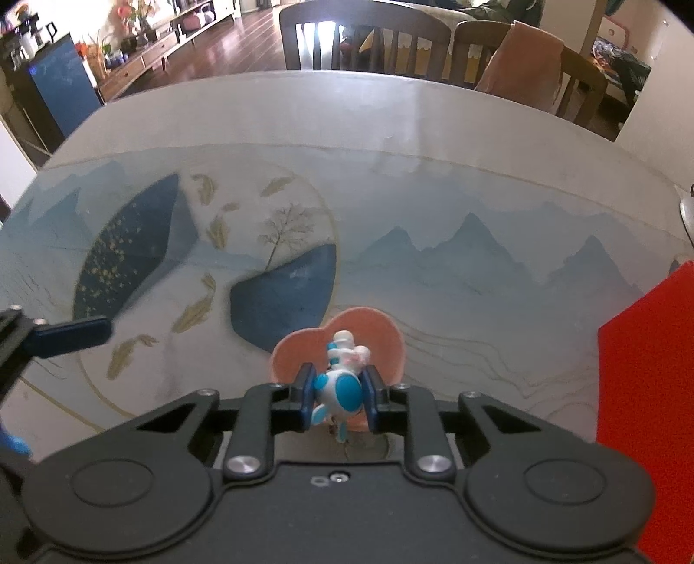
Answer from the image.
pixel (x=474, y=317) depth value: 8.1 inches
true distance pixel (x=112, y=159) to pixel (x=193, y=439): 16.2 inches
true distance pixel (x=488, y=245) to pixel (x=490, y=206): 1.8 inches
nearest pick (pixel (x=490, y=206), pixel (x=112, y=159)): Pixel (x=490, y=206)
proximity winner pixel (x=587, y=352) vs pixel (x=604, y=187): Pixel (x=587, y=352)
